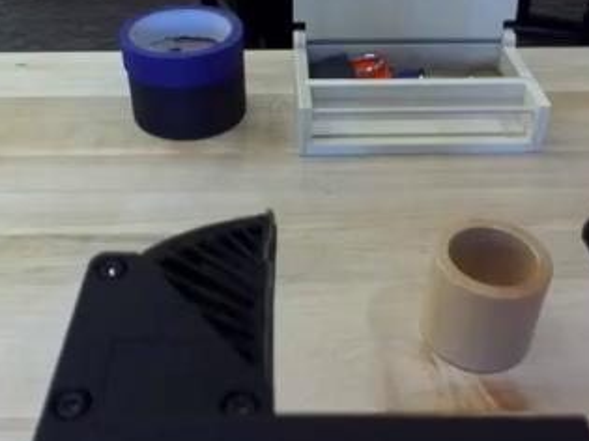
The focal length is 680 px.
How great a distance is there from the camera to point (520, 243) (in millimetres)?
358

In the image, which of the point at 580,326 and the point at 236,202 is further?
the point at 236,202

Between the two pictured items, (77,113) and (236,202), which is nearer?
(236,202)

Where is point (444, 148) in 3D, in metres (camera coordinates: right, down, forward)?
(0.113, -0.055, 0.516)

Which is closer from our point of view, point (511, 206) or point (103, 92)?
point (511, 206)

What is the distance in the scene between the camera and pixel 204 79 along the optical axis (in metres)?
0.501

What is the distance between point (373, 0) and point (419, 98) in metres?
0.096

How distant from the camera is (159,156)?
20.34 inches

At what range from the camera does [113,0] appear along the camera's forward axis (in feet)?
9.439

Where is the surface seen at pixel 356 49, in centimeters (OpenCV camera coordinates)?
(5.2, -14.5, 57.0)

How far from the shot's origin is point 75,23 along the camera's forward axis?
268.0 cm

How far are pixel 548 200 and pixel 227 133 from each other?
245mm

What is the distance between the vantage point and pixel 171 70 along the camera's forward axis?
489 mm

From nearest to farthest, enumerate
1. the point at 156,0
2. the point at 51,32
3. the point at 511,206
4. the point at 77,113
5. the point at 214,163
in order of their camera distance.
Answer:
the point at 511,206
the point at 214,163
the point at 77,113
the point at 51,32
the point at 156,0

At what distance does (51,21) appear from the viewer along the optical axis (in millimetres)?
2693

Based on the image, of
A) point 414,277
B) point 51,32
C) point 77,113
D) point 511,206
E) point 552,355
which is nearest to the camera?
point 552,355

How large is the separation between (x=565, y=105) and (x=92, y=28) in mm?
2411

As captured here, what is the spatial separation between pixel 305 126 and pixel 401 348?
0.192 metres

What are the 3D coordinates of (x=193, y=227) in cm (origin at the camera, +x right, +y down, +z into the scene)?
(-6.7, 0.4, 45.2)

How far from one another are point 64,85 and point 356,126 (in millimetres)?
268

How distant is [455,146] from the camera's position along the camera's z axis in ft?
1.687

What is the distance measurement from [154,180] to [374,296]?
0.187 meters

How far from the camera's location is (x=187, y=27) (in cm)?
53.7
